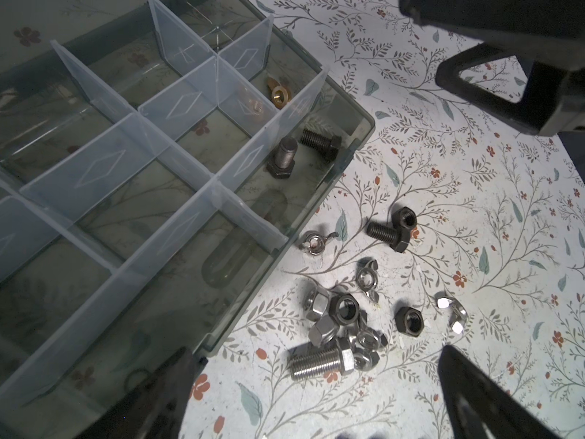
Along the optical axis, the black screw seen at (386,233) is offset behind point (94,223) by 4.7 centimetres.
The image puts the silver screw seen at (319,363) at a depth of 19.0 centimetres.
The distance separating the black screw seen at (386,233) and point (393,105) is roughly 17.2 centimetres.
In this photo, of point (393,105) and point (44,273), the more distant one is point (393,105).
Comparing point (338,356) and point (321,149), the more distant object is point (321,149).
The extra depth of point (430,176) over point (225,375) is 10.7 centimetres.
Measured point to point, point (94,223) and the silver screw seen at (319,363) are 19.4 centimetres apart.
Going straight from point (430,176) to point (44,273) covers 36.6 centimetres.
